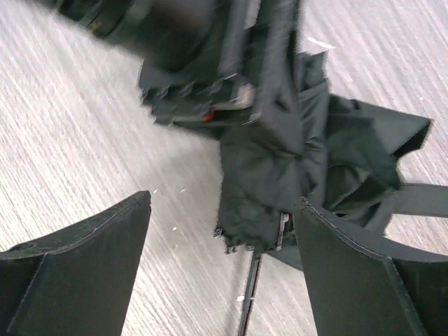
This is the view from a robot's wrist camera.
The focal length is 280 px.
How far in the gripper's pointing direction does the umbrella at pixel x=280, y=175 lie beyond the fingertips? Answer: 3.5cm.
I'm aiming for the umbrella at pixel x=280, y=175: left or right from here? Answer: Right.
